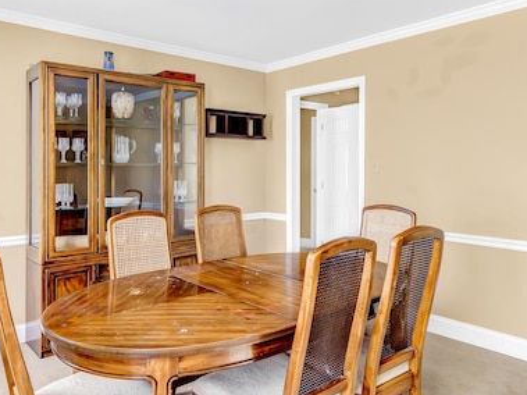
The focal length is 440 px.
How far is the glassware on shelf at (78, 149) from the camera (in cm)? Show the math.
Endpoints: (78, 136), (78, 163)
Actual size: about 19.4 cm
Size in the image = 163 - 136 = 27 px
Depth = focal length * actual size / size in the image = 440 * 19.4 / 27 = 316.1 cm
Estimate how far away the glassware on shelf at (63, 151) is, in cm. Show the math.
Endpoints: (63, 136), (63, 163)
Actual size: about 18.8 cm
Size in the image = 163 - 136 = 27 px
Depth = focal length * actual size / size in the image = 440 * 18.8 / 27 = 306.4 cm
